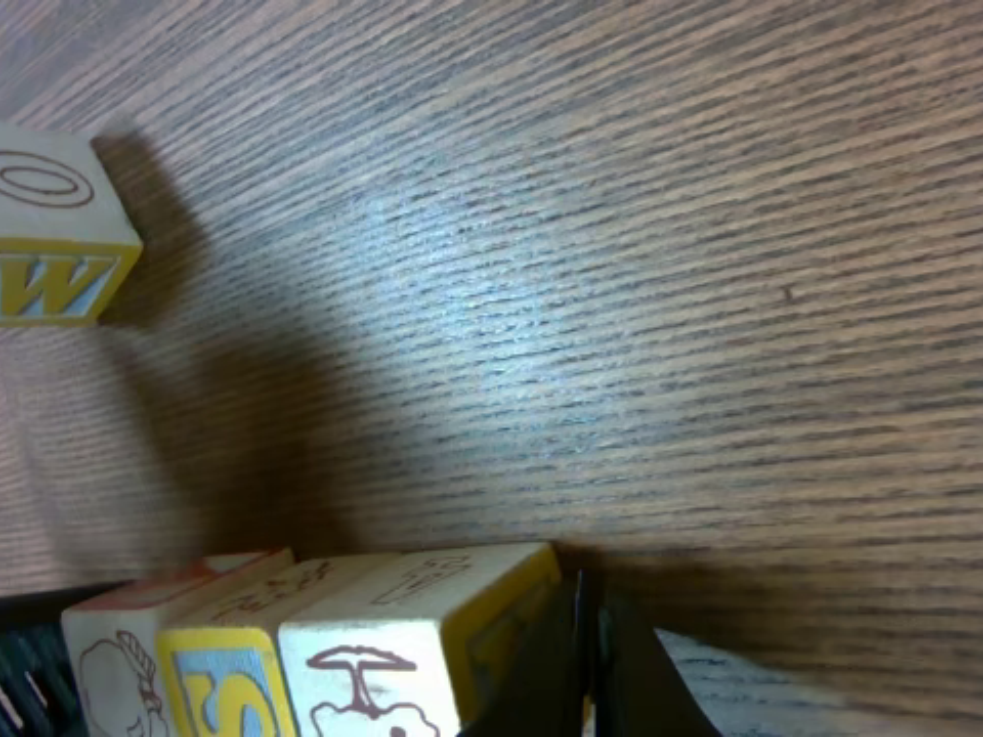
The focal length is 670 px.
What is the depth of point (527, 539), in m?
0.110
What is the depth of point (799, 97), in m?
0.084
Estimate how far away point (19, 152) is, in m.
0.131
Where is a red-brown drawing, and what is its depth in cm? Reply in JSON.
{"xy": [29, 177], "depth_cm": 13.0}
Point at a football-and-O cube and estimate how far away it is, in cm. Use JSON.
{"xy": [37, 236], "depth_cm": 12.5}
